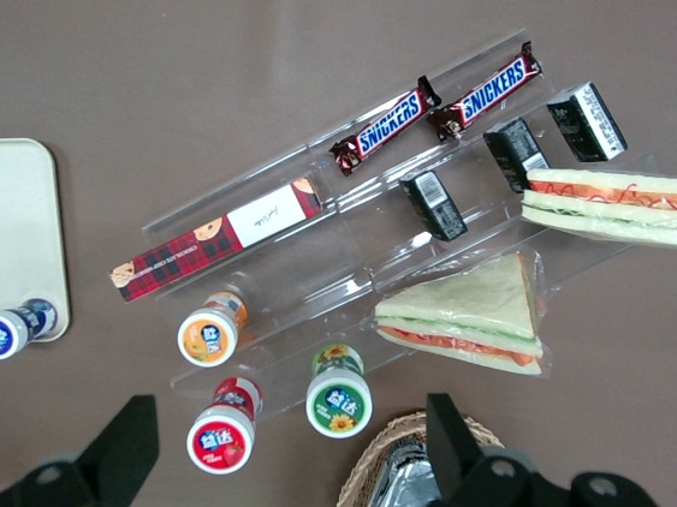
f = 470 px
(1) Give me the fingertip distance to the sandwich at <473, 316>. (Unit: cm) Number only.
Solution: 26.1
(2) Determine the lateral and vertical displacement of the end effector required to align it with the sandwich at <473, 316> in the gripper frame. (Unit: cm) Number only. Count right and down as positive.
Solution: (13.0, 3.9)
